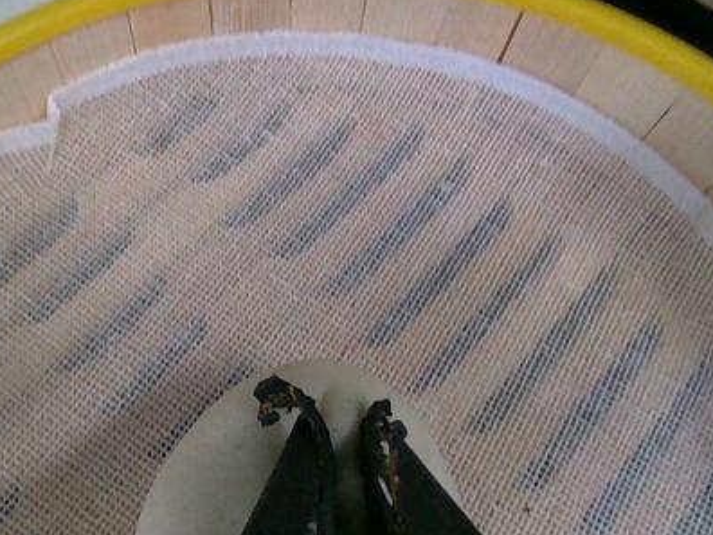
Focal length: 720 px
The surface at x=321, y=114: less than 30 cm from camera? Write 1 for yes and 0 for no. 1
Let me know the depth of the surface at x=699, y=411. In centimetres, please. 15.0 cm
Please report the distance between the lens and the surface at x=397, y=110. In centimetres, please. 17.0 cm
